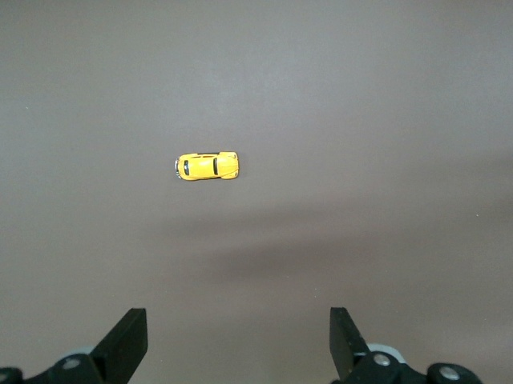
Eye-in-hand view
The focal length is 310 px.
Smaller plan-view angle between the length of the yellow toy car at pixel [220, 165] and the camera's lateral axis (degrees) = 1
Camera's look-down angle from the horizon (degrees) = 81
